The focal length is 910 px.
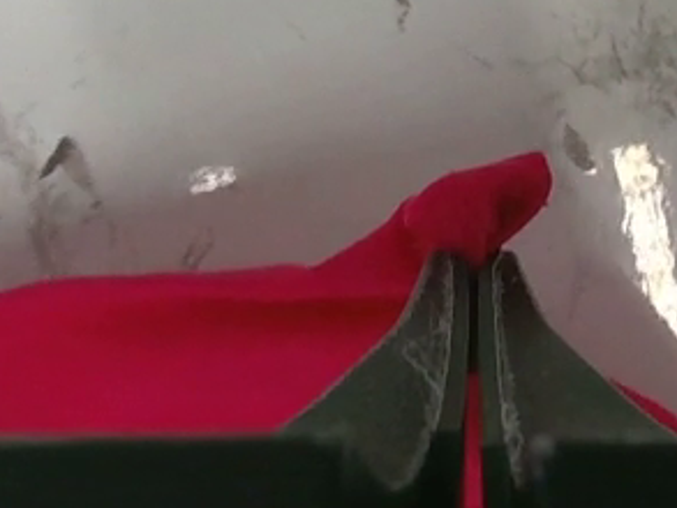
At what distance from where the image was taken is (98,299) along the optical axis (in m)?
0.235

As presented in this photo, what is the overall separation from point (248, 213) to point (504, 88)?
72mm

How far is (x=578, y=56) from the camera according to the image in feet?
0.690

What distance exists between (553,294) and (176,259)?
3.81 inches

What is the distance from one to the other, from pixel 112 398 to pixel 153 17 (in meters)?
0.095

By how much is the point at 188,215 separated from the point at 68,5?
6.0 centimetres

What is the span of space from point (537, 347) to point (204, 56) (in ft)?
0.499

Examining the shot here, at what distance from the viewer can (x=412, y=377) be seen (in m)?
0.095

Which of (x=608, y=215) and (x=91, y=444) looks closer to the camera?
(x=91, y=444)

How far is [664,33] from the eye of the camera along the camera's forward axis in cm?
20.5

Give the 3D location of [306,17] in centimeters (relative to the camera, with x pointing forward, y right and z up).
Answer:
(22.1, -0.8, 5.8)

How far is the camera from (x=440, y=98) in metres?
0.220

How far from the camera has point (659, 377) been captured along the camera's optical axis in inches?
8.89

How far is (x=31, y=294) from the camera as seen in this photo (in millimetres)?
241

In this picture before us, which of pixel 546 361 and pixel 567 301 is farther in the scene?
pixel 567 301

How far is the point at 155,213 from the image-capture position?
0.793 ft

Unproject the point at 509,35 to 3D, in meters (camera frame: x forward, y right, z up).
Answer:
(0.212, 0.041, 0.053)

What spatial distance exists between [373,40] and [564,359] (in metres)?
0.139

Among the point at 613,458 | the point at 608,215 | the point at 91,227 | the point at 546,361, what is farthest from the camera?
the point at 91,227

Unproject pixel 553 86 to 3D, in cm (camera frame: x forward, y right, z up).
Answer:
(21.3, 5.2, 4.1)

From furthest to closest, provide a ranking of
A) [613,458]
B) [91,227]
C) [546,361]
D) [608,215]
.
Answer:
[91,227] > [608,215] > [546,361] > [613,458]

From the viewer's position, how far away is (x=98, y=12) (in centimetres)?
23.2

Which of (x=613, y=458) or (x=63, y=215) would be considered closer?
(x=613, y=458)
